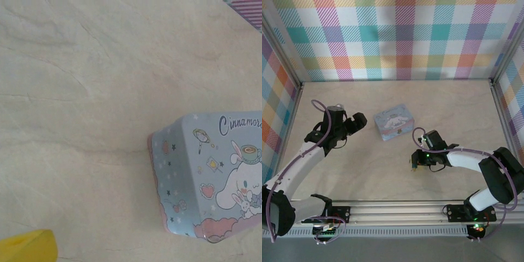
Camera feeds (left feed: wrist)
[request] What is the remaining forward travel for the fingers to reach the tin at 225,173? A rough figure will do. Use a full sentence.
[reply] Only counting the approach direction, the tin at 225,173 is forward of the fingertip plane by 0.15 m.
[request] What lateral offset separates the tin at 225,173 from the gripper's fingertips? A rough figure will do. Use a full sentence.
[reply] The side-to-side move that centers the gripper on the tin at 225,173 is 0.06 m to the right.
